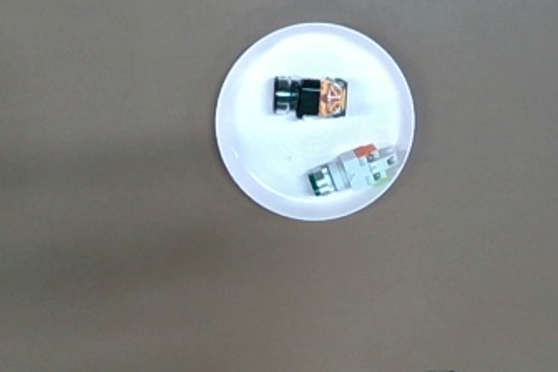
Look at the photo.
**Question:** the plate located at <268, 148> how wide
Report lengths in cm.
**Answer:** 18.7 cm

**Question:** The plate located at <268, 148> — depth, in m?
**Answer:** 0.618 m

